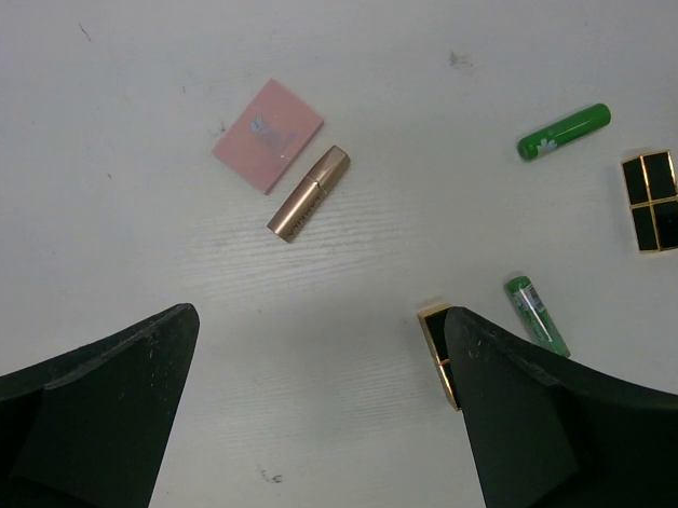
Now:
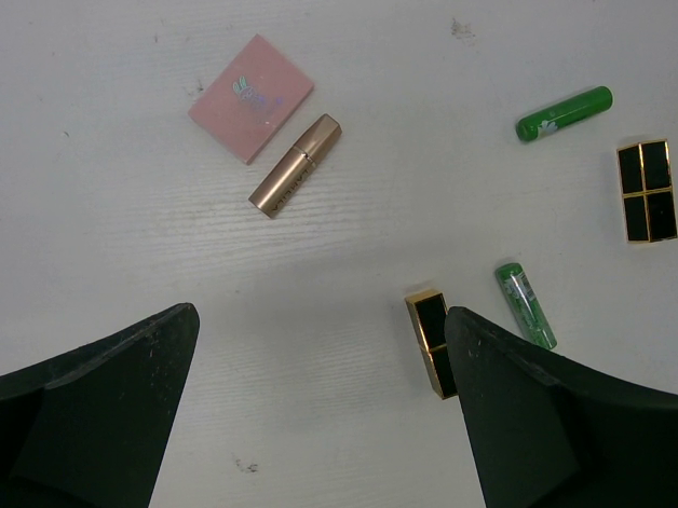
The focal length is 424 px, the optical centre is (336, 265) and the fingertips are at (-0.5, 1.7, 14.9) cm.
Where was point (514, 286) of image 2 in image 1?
[522, 298]
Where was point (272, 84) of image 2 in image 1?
[286, 122]
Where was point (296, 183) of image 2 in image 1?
[309, 210]
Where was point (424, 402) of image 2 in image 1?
[440, 415]
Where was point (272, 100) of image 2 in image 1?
[286, 136]
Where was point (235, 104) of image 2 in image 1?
[253, 141]
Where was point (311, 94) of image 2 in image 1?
[321, 128]
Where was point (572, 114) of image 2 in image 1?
[571, 132]
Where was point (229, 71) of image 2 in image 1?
[247, 113]
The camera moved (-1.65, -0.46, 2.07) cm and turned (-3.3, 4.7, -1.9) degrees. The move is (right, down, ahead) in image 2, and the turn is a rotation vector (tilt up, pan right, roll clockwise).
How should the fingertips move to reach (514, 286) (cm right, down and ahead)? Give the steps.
Match in image 1: (522, 298)
Lens distortion: small
With the camera's turn undone = (522, 298) rotated by (3.3, -4.7, 1.9) degrees = (481, 278)
Parallax in x = 481 - 514 = -33 px
Pixels from centre = 481 - 336 = 145 px
Depth = (focal length * move right - pixels from centre * move ahead) / parallax = (424 * (-1.65) - 145 * 2.07) / (-33) = (-699.6 - 300.15) / (-33) = -999.75 / (-33) = 30.3 cm
Right of the camera = (x - centre x) * depth / focal length = (514 - 336) * 30.3 / 424 = 12.7 cm
Down from the camera = (y - centre y) * depth / focal length = (286 - 265) * 30.3 / 424 = 1.5 cm
From the fingertips = (right, down, depth) - fingertips = (12.7, 1.5, 30.3) - (-0.5, 1.7, 14.9) = (13.2, -0.2, 15.4) cm
Between the fingers? no
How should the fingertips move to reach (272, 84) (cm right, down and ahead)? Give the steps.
Match in image 1: (286, 122)
Lens distortion: small
With the camera's turn undone = (286, 122) rotated by (3.3, -4.7, 1.9) degrees = (254, 90)
Parallax in x = 254 - 272 = -18 px
Pixels from centre = 254 - 336 = -82 px
Depth = (focal length * move right - pixels from centre * move ahead) / parallax = (424 * (-1.65) - (-82) * 2.07) / (-18) = (-699.6 - (-169.74)) / (-18) = -529.86 / (-18) = 29.4 cm
Right of the camera: about -4.5 cm
Down from the camera: about -12.7 cm
From the fingertips = (right, down, depth) - fingertips = (-4.5, -12.7, 29.4) - (-0.5, 1.7, 14.9) = (-4.0, -14.4, 14.5) cm
Between the fingers? no
